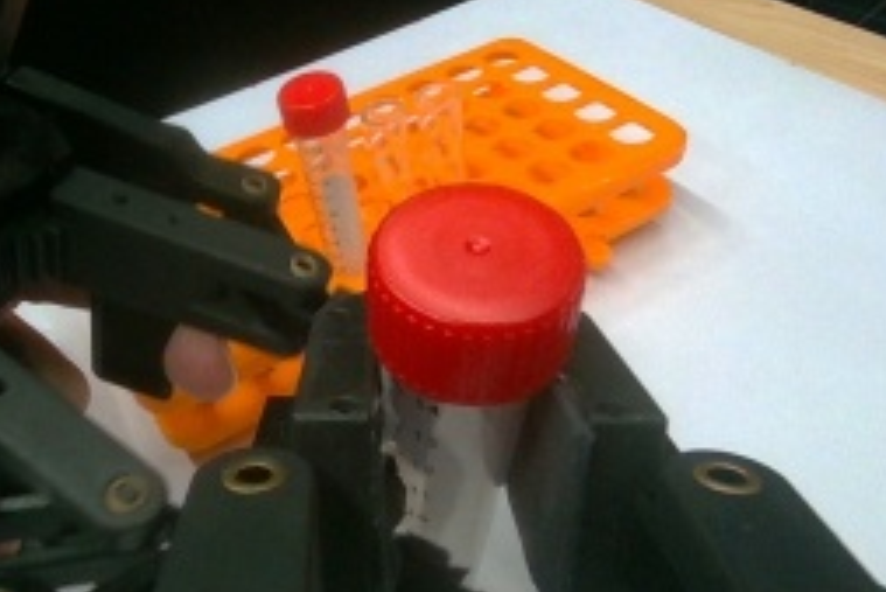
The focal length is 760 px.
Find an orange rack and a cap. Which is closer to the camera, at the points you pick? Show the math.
Orange rack: pixel (558, 138), depth: about 33.3 cm
Cap: pixel (313, 96), depth: about 22.4 cm
Compare the depths: 22.4 < 33.3
Closer to the camera: cap
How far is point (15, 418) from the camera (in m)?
0.098
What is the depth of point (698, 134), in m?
0.388
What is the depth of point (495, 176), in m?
0.305
